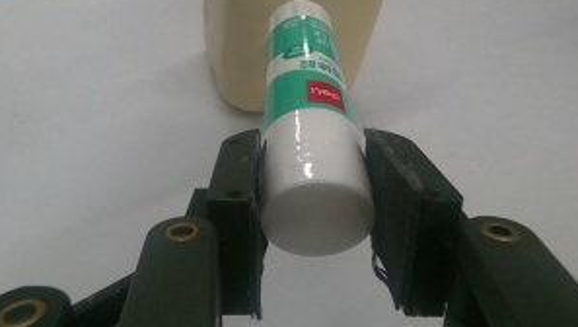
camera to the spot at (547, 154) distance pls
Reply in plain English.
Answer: From the lens, the spot at (547, 154) is about 26.2cm away.
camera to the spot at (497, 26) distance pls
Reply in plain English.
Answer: From the lens, the spot at (497, 26) is about 35.7cm away.
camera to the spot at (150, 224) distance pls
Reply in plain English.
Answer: From the lens, the spot at (150, 224) is about 19.2cm away.
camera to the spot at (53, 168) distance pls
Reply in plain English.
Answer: From the lens, the spot at (53, 168) is about 20.3cm away.
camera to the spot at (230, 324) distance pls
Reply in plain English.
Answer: From the lens, the spot at (230, 324) is about 16.9cm away.
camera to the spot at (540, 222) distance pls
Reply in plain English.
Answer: From the lens, the spot at (540, 222) is about 22.7cm away.
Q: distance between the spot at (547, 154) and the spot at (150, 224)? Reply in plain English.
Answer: Straight-line distance, the spot at (547, 154) to the spot at (150, 224): 23.4cm.
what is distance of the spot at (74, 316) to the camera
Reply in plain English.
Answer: From where the picture was taken, the spot at (74, 316) is about 6.2cm away.
